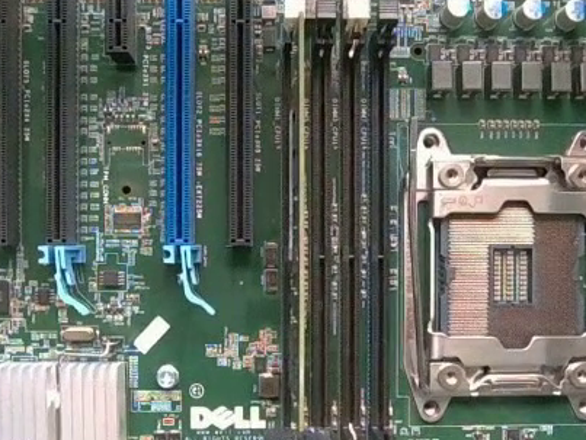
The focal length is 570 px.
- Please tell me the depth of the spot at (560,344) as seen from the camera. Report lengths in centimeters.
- Around 20.1 cm.
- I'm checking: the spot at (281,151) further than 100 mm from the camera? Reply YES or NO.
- YES
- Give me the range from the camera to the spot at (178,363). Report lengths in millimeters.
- Depth: 197 mm.
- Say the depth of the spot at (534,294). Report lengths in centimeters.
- About 20.3 cm.
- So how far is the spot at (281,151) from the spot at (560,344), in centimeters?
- ~11.8 cm
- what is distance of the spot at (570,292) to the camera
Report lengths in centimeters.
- Looks like 20.5 cm.
